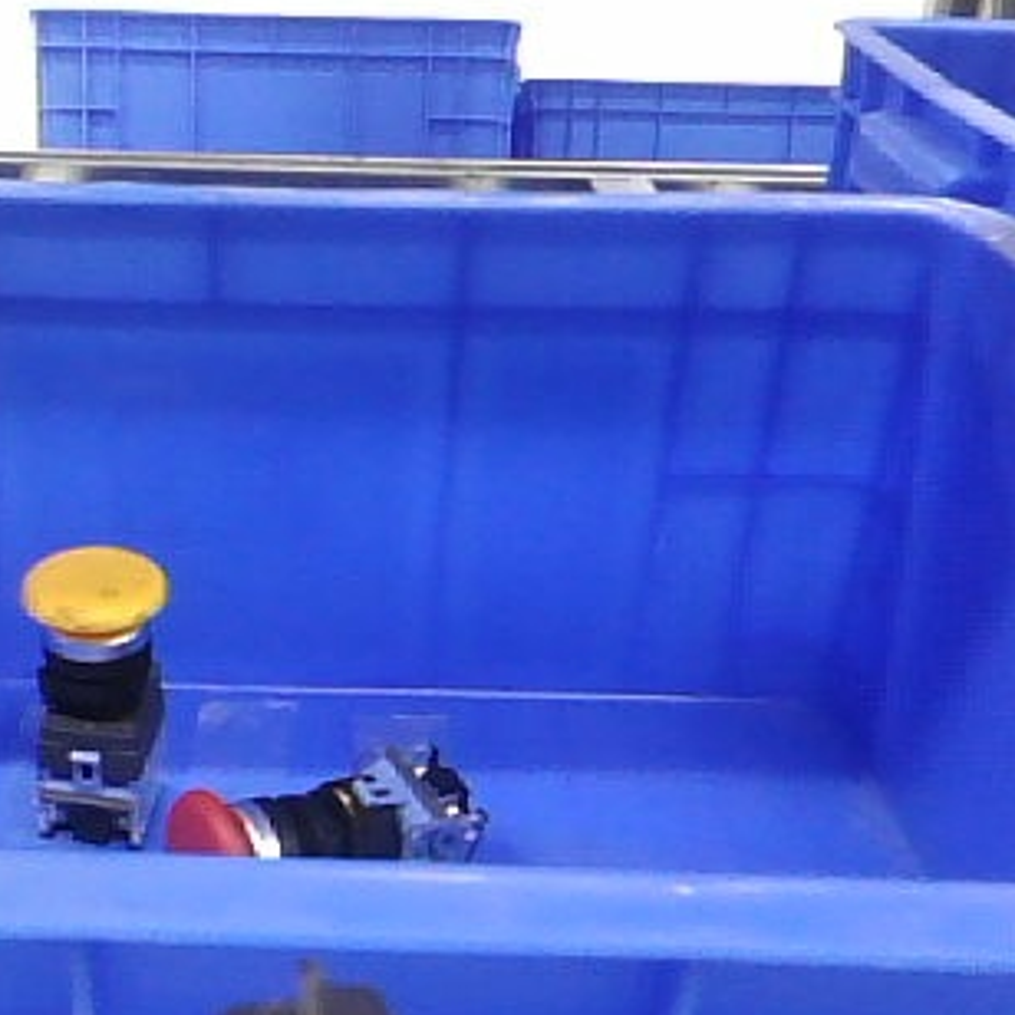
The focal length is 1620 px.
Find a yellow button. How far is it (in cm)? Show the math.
Location: (93, 594)
Endpoints: (24, 593), (166, 593)
Span in pixels = 166 - 24 = 142 px
Real span ≈ 3.7 cm
Distance = focal length × real span / span in pixels = 1620 × 3.7 / 142 = 42.2 cm
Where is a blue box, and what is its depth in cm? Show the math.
Location: (130, 84)
Endpoints: (39, 79), (514, 90)
Span in pixels = √((514 - 39)² + (90 - 79)²) = 475 px
Real span ≈ 42.6 cm
Distance = focal length × real span / span in pixels = 1620 × 42.6 / 475 = 145.3 cm
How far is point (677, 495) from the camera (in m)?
0.489
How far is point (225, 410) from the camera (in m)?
0.475
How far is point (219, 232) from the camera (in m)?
0.448
